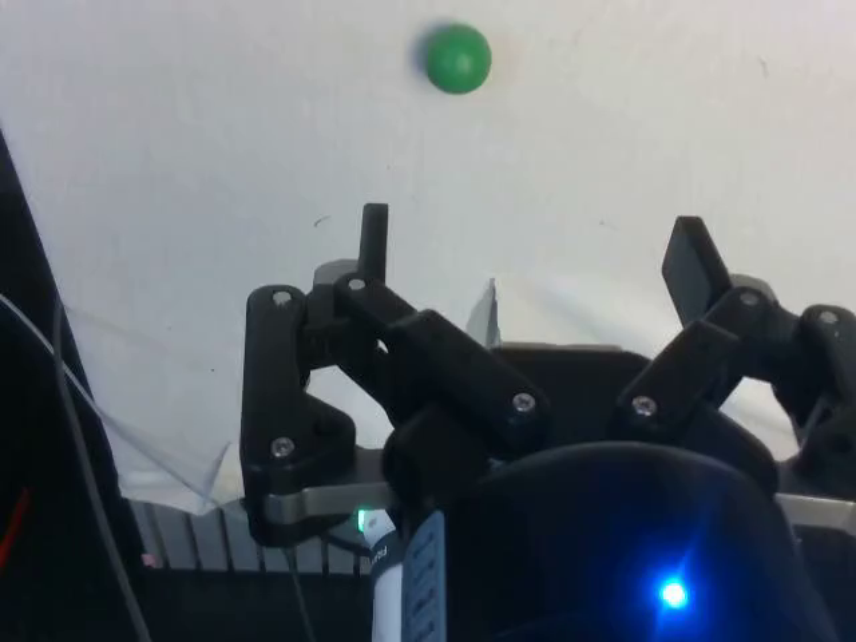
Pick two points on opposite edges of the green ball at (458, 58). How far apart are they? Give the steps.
Physical span ≈ 4.1 cm
Endpoints: (427, 58), (491, 58)
Span in pixels = 491 - 427 = 64 px
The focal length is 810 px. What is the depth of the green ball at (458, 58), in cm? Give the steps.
Depth = focal length · physical span / span in pixels = 810 · 4.1 / 64 = 51.9 cm
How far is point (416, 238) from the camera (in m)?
0.66
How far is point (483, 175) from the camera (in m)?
0.62
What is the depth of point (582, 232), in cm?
65.8
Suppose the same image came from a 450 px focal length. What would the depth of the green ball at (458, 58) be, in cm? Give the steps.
Depth = focal length · physical span / span in pixels = 450 · 4.1 / 64 = 28.8 cm
